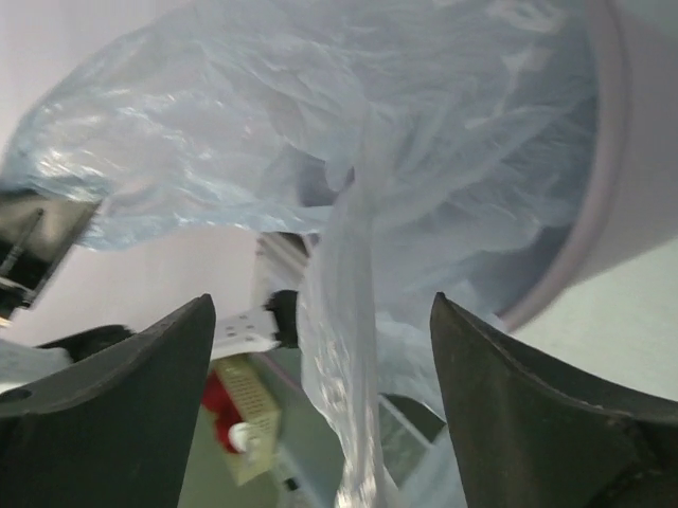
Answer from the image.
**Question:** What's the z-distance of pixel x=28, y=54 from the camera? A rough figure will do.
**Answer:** 25 inches

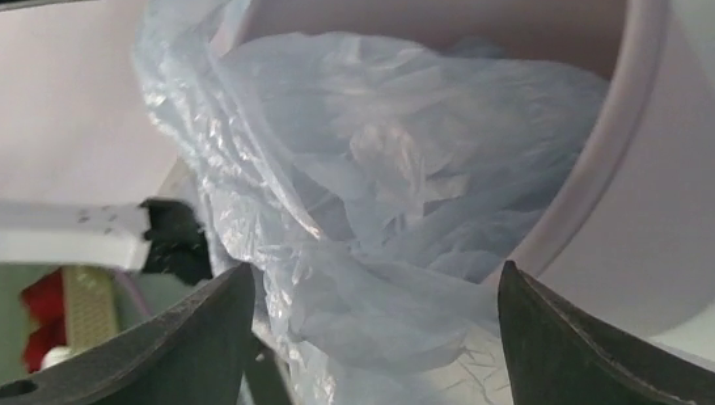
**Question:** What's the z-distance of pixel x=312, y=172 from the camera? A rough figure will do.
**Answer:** 8 inches

